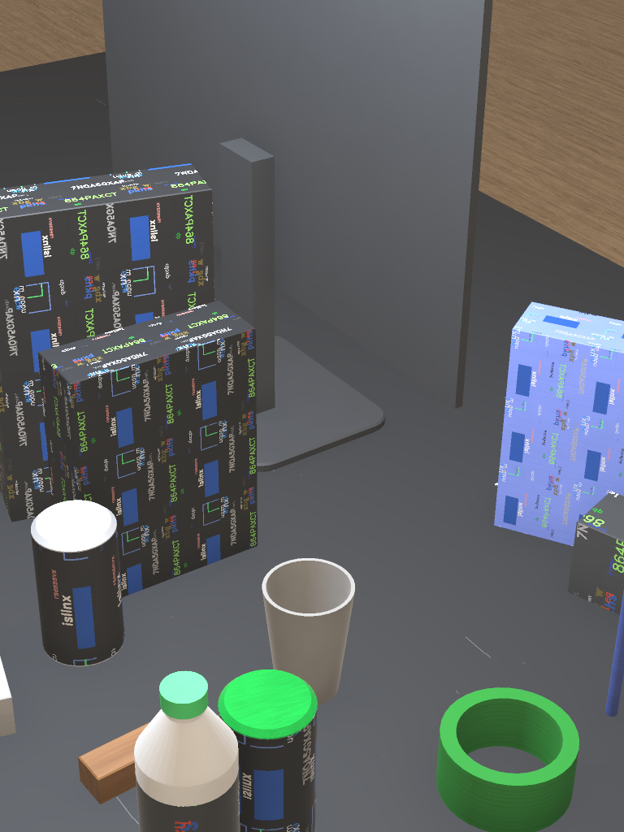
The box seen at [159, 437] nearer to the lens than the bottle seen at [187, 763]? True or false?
false
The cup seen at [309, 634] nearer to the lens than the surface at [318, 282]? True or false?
true
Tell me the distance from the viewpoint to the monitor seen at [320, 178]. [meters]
1.34
